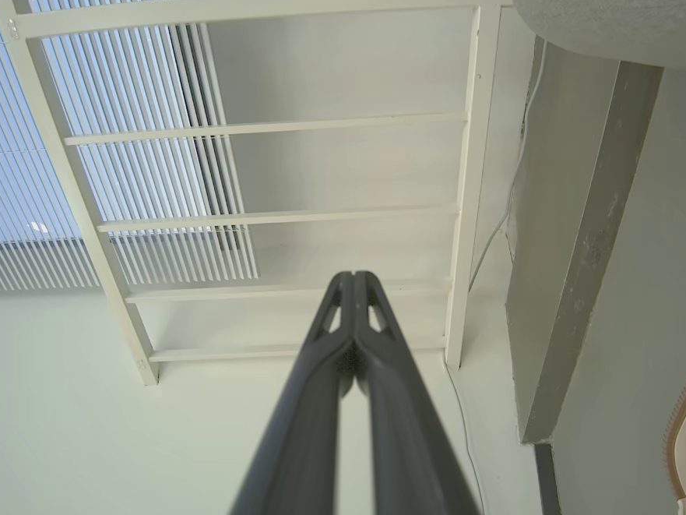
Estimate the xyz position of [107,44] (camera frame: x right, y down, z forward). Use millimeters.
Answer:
(-476, -430, 746)

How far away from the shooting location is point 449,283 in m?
0.927

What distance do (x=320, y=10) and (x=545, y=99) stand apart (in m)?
0.491

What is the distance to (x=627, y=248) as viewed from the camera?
668 mm

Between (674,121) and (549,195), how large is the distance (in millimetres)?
265

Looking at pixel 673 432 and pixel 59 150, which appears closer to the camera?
pixel 673 432

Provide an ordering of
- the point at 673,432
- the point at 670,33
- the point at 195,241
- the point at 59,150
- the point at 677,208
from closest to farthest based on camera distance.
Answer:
the point at 670,33
the point at 673,432
the point at 677,208
the point at 59,150
the point at 195,241

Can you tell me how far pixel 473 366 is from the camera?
3.445ft

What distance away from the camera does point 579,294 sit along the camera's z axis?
2.495 feet

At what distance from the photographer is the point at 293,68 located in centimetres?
91.7

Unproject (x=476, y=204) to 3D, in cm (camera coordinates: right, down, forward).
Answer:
(28.7, -11.4, 81.3)

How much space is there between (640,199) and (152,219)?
1001mm

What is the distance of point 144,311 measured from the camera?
43.67 inches

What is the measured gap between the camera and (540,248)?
0.851 meters

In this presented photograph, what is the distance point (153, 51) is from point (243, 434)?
0.941m

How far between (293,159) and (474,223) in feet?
1.660

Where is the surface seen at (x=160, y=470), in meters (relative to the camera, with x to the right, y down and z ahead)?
(-0.483, 0.565, 1.002)

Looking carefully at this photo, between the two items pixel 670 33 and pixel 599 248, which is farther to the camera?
pixel 599 248

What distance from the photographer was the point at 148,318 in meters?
1.105

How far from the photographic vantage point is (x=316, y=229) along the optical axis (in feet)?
3.657

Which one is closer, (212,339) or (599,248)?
(599,248)

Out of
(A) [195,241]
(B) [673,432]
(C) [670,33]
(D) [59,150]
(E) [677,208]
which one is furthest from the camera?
(A) [195,241]

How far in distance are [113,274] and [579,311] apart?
106.1cm
